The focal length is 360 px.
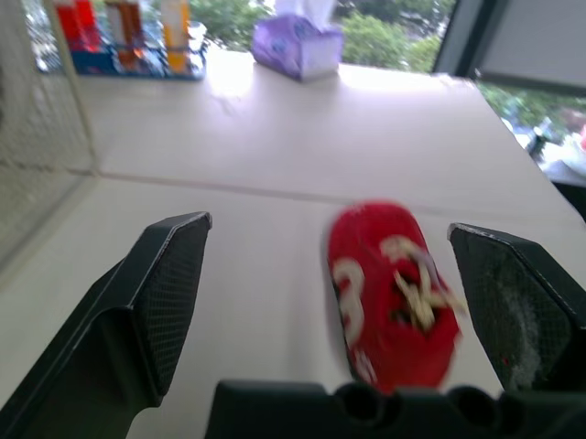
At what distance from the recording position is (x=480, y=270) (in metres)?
0.085

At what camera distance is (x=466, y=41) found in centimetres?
84.0

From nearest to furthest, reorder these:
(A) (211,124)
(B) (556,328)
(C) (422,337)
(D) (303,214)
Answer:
1. (B) (556,328)
2. (C) (422,337)
3. (D) (303,214)
4. (A) (211,124)

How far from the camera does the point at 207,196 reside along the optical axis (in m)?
0.301

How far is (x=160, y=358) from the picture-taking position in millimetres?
68

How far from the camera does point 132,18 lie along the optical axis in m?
0.490

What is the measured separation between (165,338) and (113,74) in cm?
51.3

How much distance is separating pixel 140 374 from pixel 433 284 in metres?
0.168

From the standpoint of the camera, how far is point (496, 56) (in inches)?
33.36

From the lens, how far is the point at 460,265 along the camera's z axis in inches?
3.69

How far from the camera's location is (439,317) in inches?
7.17

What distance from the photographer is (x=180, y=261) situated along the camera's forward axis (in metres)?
0.079

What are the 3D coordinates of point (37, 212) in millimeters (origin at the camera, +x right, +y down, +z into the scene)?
(-193, -6, 272)

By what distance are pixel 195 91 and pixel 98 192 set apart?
0.227 m

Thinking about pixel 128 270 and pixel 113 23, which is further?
pixel 113 23

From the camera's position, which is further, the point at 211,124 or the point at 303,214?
the point at 211,124

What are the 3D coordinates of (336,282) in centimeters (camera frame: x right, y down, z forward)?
(2.8, 3.9, 22.9)

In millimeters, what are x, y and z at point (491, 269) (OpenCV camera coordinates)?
(45, 11, 80)

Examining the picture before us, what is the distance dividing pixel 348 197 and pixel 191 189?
5.25 inches

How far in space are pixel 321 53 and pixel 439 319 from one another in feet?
1.504

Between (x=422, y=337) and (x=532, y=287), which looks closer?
(x=532, y=287)

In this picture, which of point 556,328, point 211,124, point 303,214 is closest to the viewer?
point 556,328

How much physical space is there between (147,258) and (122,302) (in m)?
0.011
